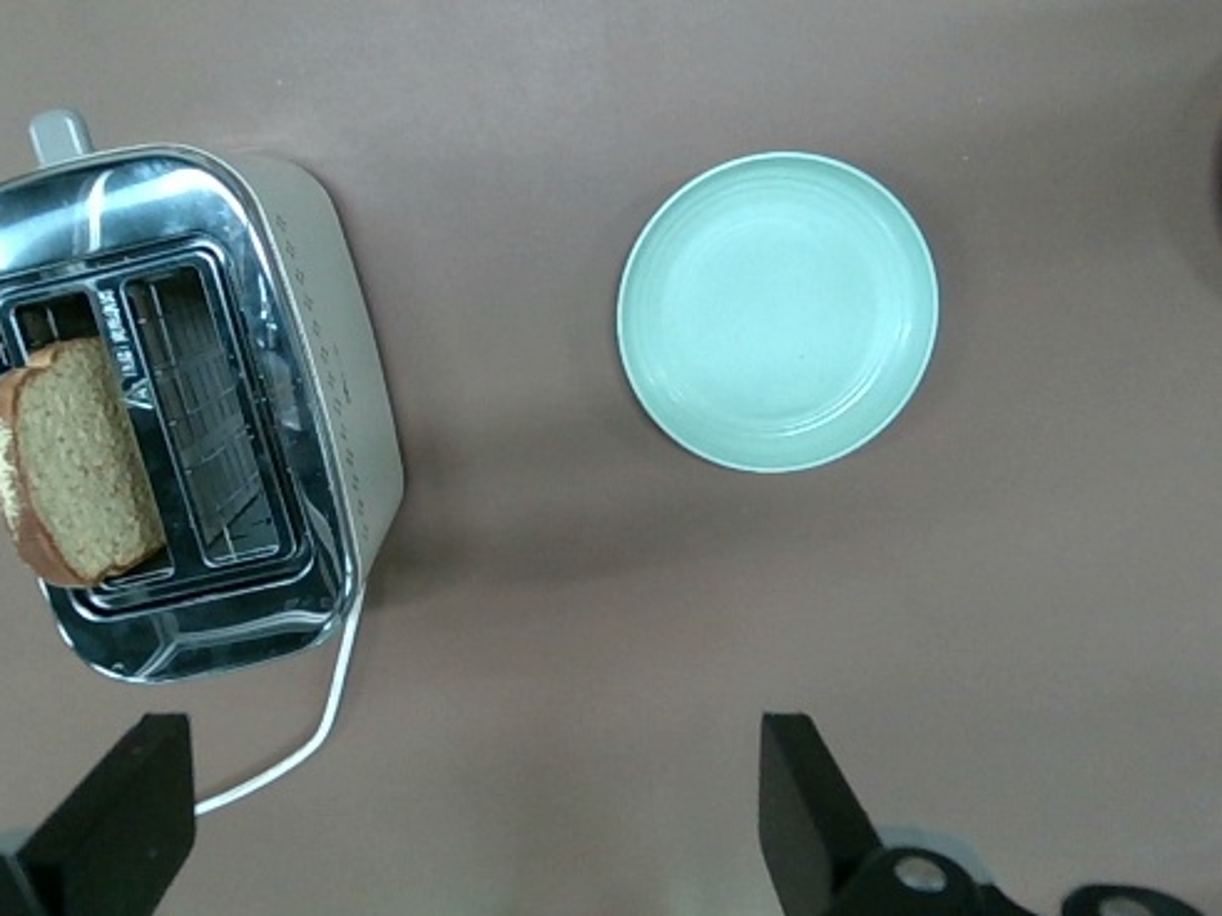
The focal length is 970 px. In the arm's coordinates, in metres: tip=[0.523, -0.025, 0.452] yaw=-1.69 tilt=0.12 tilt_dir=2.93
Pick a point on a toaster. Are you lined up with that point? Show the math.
Toaster: at (210, 270)
Spot straight below the gripper: (531, 317)
Gap right in the picture ≈ -0.138 m
Gap up in the picture ≈ 0.053 m
Picture right, in the arm's axes = (cos(yaw), sin(yaw)) = (cos(-1.69), sin(-1.69)) = (-0.119, -0.993)
Picture up, in the arm's axes = (-sin(yaw), cos(yaw)) = (0.993, -0.119)
Move = gap right × picture right + gap up × picture up = -0.138 × (-0.119, -0.993) + 0.053 × (0.993, -0.119) = (0.069, 0.131) m
Goal = tip + move = (0.523, -0.025) + (0.069, 0.131) = (0.592, 0.106) m
Distance to move = √(0.069² + 0.131²) = 0.148 m
Lined up (within 0.02 m)? 0.148 ≥ 0.02, so no
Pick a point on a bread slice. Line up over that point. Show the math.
Bread slice: at (70, 481)
Spot straight below the gripper: (531, 317)
Gap right in the picture ≈ -0.199 m
Gap up in the picture ≈ -0.036 m
Picture right, in the arm's axes = (cos(yaw), sin(yaw)) = (cos(-1.69), sin(-1.69)) = (-0.119, -0.993)
Picture up, in the arm's axes = (-sin(yaw), cos(yaw)) = (0.993, -0.119)
Move = gap right × picture right + gap up × picture up = -0.199 × (-0.119, -0.993) + (-0.036) × (0.993, -0.119) = (-0.012, 0.202) m
Goal = tip + move = (0.523, -0.025) + (-0.012, 0.202) = (0.511, 0.177) m
Distance to move = √((-0.012)² + 0.202²) = 0.202 m
Lined up before moving (within 0.02 m)? 0.202 ≥ 0.02, so no
